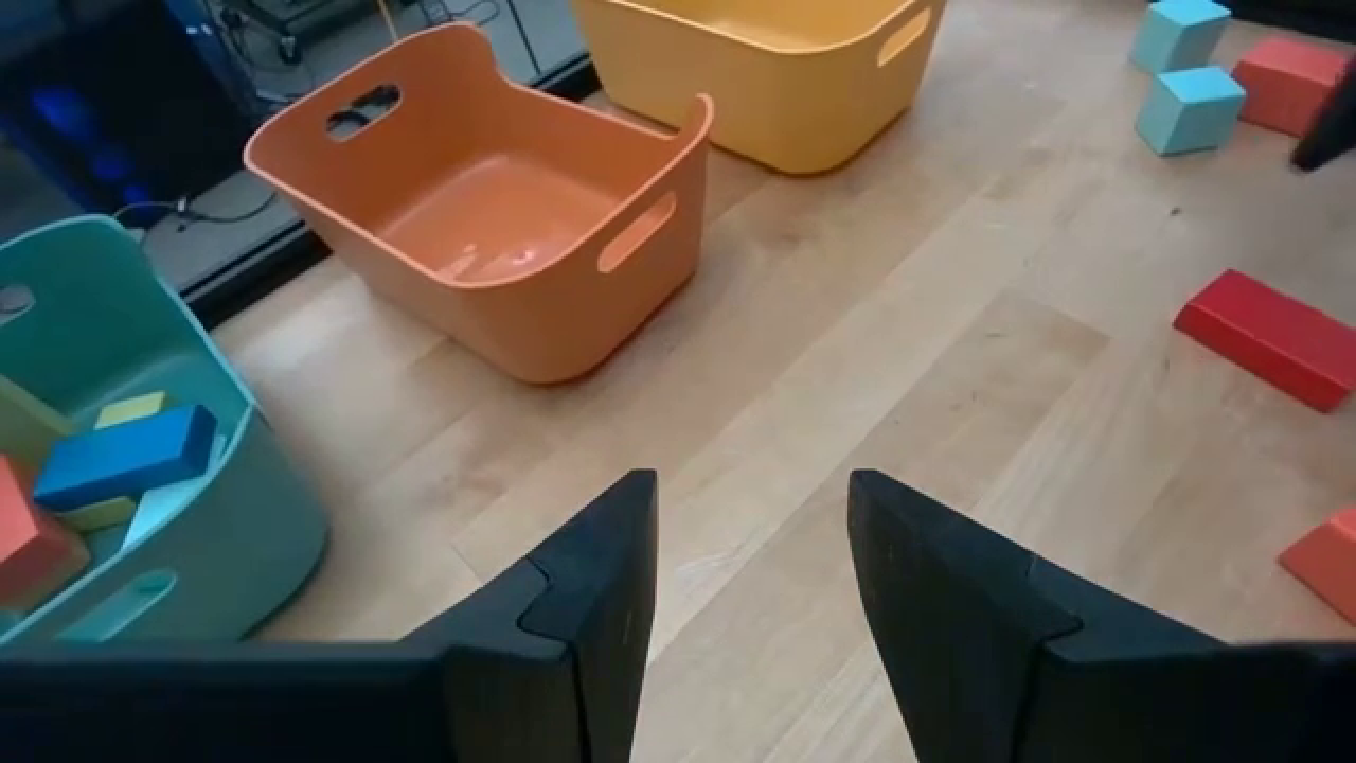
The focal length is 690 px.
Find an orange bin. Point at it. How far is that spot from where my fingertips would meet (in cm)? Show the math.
Where the fingertips would meet: pixel (747, 508), depth ≈ 11.0 cm
Orange bin: pixel (505, 204), depth ≈ 39.3 cm
Ahead = object depth − fingertip depth = 39.3 − 11.0 = 28.3 cm
Right of the fingertips ≈ -11.2 cm
Down from the fingertips ≈ -12.4 cm
Distance = √(ahead² + right² + down²) = √(28.3² + (-11.2)² + (-12.4)²) = 32.9 cm
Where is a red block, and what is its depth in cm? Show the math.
Pixel: (1263, 329)
Opposite edges: (1254, 371), (1294, 301)
Apparent span = √((1294 − 1254)² + (371 − 301)²) = 81 px
Physical span ≈ 3.2 cm
Distance = focal length × physical span ÷ apparent span = 690 × 3.2 ÷ 81 = 27.3 cm
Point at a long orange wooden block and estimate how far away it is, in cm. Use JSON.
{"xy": [1321, 558], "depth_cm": 21.0}
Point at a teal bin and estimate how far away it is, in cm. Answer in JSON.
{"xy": [195, 569], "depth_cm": 21.3}
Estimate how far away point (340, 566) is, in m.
0.27
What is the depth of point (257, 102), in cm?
221.6
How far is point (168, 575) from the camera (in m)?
0.21
